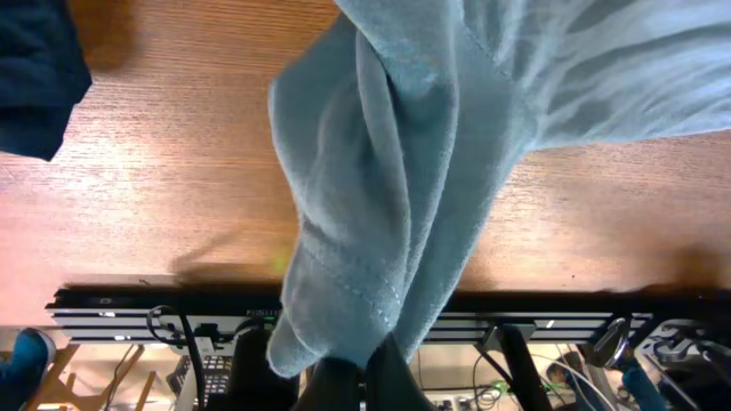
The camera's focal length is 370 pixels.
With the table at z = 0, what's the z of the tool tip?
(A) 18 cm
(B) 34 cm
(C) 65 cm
(A)
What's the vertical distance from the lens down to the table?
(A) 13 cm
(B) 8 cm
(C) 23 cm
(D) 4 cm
(C)
